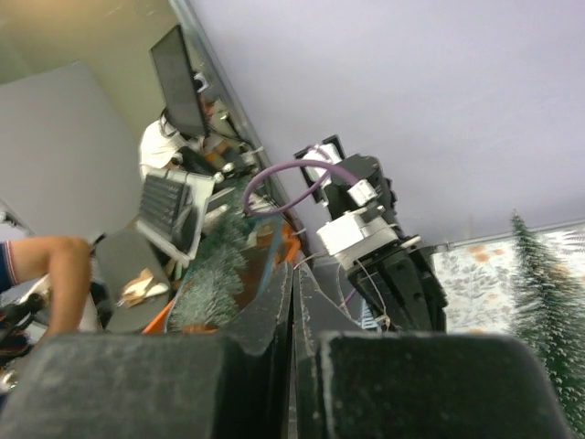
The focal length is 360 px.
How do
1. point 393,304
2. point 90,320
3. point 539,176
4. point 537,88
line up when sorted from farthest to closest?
point 90,320
point 539,176
point 537,88
point 393,304

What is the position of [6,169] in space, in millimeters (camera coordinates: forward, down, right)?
(1808, -274, -1478)

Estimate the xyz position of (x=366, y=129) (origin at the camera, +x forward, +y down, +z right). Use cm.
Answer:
(83.4, -21.9, 16.3)

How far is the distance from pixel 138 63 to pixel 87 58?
0.37 metres

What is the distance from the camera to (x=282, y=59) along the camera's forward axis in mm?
781

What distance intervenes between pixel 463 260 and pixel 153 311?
1.70m

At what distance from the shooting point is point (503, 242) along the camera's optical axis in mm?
827

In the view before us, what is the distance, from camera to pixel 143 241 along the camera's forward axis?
218.5 centimetres

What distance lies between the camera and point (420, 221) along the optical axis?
949 millimetres

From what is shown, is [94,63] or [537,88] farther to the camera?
[94,63]

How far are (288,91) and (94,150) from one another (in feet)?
6.55

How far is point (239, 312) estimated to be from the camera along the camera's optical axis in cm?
8.9

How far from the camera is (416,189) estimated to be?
89.7 centimetres

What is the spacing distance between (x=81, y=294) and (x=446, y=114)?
103.7 cm

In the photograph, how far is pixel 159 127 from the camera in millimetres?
1830

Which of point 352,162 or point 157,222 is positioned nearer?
point 352,162

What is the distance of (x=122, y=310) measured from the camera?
6.823 ft
